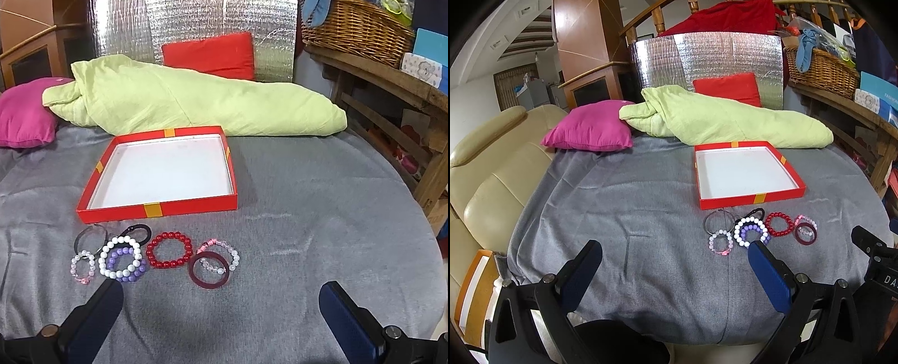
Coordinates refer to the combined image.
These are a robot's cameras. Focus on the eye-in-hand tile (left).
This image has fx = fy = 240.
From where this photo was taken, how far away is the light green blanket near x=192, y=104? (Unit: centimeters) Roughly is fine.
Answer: 57
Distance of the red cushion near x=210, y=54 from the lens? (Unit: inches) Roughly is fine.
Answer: 38
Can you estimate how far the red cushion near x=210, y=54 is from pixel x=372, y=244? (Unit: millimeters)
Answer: 983
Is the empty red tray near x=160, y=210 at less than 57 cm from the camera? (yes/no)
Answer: Yes.
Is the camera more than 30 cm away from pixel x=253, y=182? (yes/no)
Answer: Yes.
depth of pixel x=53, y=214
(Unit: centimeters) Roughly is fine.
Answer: 36
